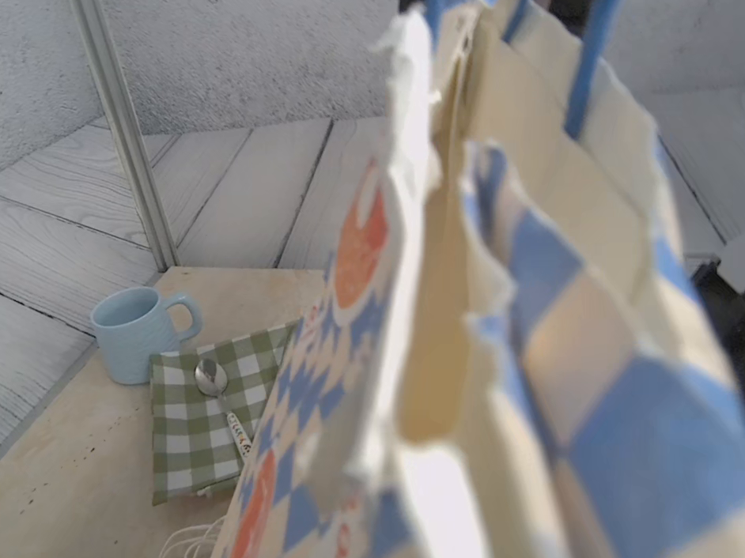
[request] Judging by the image, how wide do you think the pale blue mug is in cm? Number only.
[reply] 10.8
[request] What's the z-distance of the pale blue mug from the camera in cm? Number only.
[reply] 63.4
[request] For the log: distance between the green checked cloth at (x=195, y=459) and the spoon at (x=211, y=377) in cm? Number only.
[reply] 11.0
